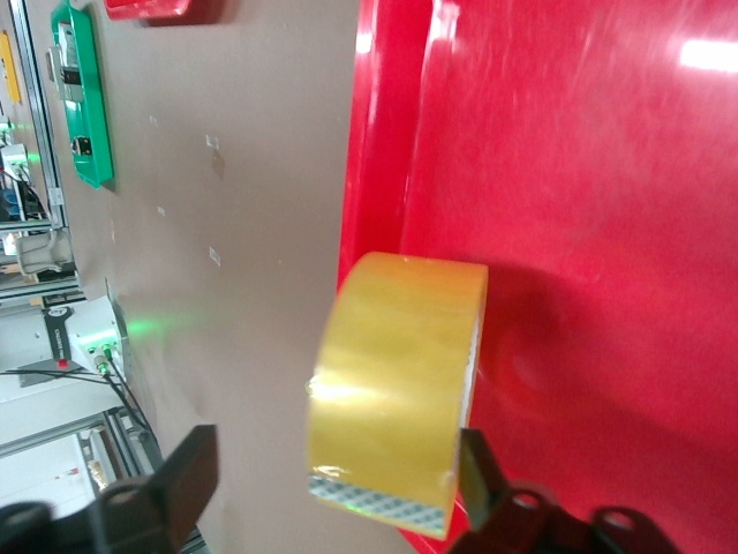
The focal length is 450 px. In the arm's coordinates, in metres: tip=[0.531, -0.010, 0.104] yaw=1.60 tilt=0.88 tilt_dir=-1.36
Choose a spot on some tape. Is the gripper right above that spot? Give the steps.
Tape: pixel (398, 382)
Going straight down, the gripper lands at: (342, 441)
Error right in the picture ≈ 0.013 m
Error up in the picture ≈ 0.024 m
Picture right, in the arm's axes = (cos(yaw), sin(yaw)) = (cos(1.60), sin(1.60)) = (-0.029, 1.000)
Picture up, in the arm's axes = (-sin(yaw), cos(yaw)) = (-1.000, -0.029)
Move = error right * picture right + error up * picture up = 0.013 * (-0.029, 1.000) + 0.024 * (-1.000, -0.029) = (-0.024, 0.012) m
New position = tip + move = (0.531, -0.010) + (-0.024, 0.012) = (0.507, 0.002) m
Distance to move = sqrt((-0.024)^2 + 0.012^2) = 0.027 m
Lined up (within 0.02 m)? 0.027 >= 0.02, so no
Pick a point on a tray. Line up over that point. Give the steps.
Tray: pixel (575, 174)
Going straight down, the gripper lands at: (342, 441)
Error right in the picture ≈ 0.029 m
Error up in the picture ≈ 0.093 m
Picture right, in the arm's axes = (cos(yaw), sin(yaw)) = (cos(1.60), sin(1.60)) = (-0.029, 1.000)
Picture up, in the arm's axes = (-sin(yaw), cos(yaw)) = (-1.000, -0.029)
Move = error right * picture right + error up * picture up = 0.029 * (-0.029, 1.000) + 0.093 * (-1.000, -0.029) = (-0.094, 0.026) m
New position = tip + move = (0.531, -0.010) + (-0.094, 0.026) = (0.437, 0.016) m
Distance to move = sqrt((-0.094)^2 + 0.026^2) = 0.098 m
Lined up before moving (within 0.02 m)? 0.098 >= 0.02, so no
